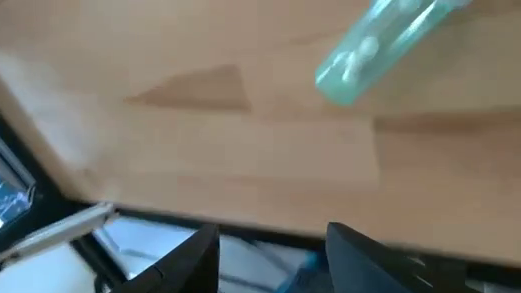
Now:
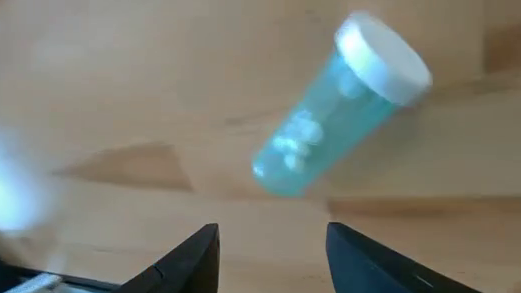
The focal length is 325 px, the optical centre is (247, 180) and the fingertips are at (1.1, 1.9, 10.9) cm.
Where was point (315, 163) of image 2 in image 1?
[368, 76]
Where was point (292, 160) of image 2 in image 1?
[348, 75]
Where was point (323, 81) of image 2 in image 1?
out of view
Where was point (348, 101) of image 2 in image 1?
[405, 13]
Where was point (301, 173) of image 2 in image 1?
[354, 87]
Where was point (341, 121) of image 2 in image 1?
[396, 33]
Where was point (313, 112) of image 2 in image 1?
[371, 27]
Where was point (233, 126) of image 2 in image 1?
[296, 43]
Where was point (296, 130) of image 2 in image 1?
[354, 45]
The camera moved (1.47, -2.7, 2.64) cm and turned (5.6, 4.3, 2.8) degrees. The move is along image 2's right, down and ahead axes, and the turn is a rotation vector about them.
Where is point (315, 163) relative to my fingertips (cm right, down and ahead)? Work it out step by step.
In image 1: (368, 76)
Lens distortion: small
With the camera's turn undone = (368, 76) rotated by (-5.6, -4.3, -2.8) degrees = (334, 107)
Parallax in y = 107 - 163 = -56 px
Pixels from centre = 107 - 180 = -73 px
Depth = (focal length * move down - pixels from centre * move ahead) / parallax = (325 * (-2.7) - (-73) * 2.64) / (-56) = (-877.5 - (-192.72)) / (-56) = -684.78 / (-56) = 12.2 cm
Right of the camera = (x - centre x) * depth / focal length = (315 - 247) * 12.2 / 325 = 2.6 cm
Down from the camera = (y - centre y) * depth / focal length = (163 - 180) * 12.2 / 325 = -0.6 cm
Offset = (right, down, depth) - fingertips = (2.6, -0.6, 12.2) - (1.1, 1.9, 10.9) = (1.5, -2.5, 1.3) cm
Is that point where the fingertips would close? no
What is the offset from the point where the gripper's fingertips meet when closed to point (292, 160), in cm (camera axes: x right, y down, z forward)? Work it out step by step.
In image 1: (348, 75)
Lens distortion: small
With the camera's turn undone = (348, 75) rotated by (-5.6, -4.3, -2.8) degrees = (315, 107)
Parallax in y = 107 - 160 = -53 px
Pixels from centre = 107 - 180 = -73 px
Depth = (focal length * move down - pixels from centre * move ahead) / parallax = (325 * (-2.7) - (-73) * 2.64) / (-53) = (-877.5 - (-192.72)) / (-53) = -684.78 / (-53) = 12.9 cm
Right of the camera = (x - centre x) * depth / focal length = (292 - 247) * 12.9 / 325 = 1.8 cm
Down from the camera = (y - centre y) * depth / focal length = (160 - 180) * 12.9 / 325 = -0.8 cm
Offset = (right, down, depth) - fingertips = (1.8, -0.8, 12.9) - (1.1, 1.9, 10.9) = (0.7, -2.7, 2.0) cm
Is that point where the fingertips would close? no
